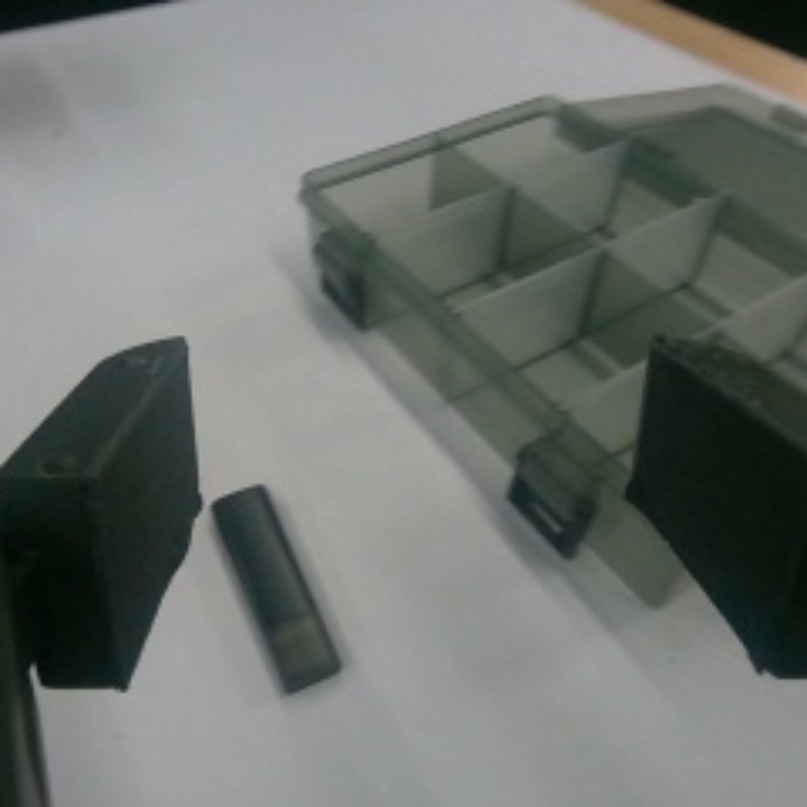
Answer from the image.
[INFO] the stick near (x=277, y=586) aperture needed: 16 mm.
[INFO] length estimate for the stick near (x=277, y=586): 60 mm.
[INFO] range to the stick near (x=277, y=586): 199 mm.
